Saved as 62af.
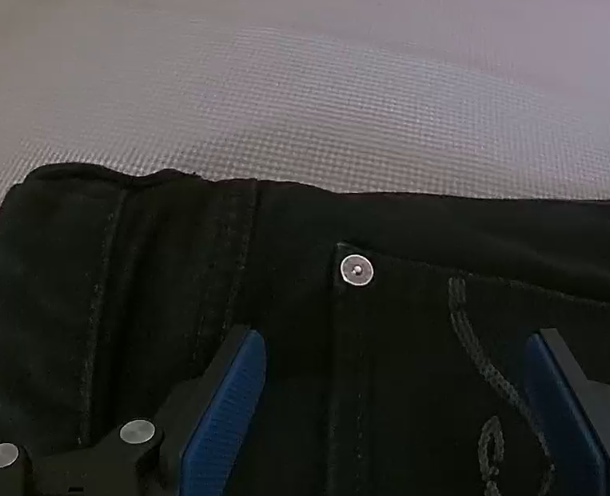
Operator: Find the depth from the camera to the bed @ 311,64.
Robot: approximately 0.234 m
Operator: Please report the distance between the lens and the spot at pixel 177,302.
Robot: approximately 0.137 m
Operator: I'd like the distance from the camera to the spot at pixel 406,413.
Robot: approximately 0.127 m
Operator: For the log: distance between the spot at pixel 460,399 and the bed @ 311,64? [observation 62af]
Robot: approximately 0.175 m
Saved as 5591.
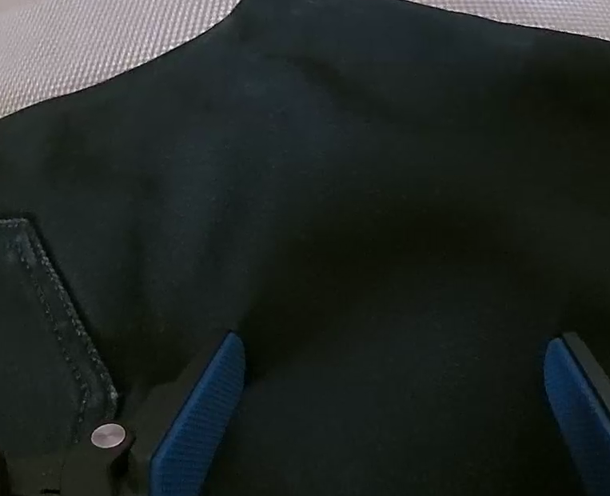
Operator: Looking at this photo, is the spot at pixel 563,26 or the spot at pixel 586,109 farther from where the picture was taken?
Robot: the spot at pixel 563,26
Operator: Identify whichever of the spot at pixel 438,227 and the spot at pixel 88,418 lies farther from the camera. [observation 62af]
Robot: the spot at pixel 438,227
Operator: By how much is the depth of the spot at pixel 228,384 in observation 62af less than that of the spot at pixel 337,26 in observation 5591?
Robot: 0.057 m
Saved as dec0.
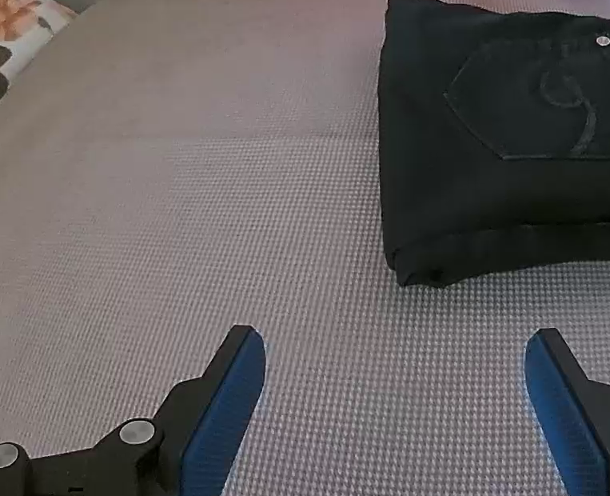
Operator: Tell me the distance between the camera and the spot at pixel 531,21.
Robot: approximately 0.298 m
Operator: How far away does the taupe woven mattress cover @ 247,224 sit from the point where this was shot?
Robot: approximately 0.280 m
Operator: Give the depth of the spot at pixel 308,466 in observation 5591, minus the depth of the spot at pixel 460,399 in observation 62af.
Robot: -0.022 m
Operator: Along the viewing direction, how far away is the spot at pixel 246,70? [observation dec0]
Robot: approximately 0.380 m
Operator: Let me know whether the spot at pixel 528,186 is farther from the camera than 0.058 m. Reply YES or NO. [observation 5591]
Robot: YES
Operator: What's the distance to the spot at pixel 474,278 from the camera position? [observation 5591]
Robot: approximately 0.121 m
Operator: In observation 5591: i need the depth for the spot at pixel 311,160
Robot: approximately 0.138 m
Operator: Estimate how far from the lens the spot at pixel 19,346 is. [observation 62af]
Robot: approximately 0.124 m
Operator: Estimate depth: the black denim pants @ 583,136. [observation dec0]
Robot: approximately 0.236 m
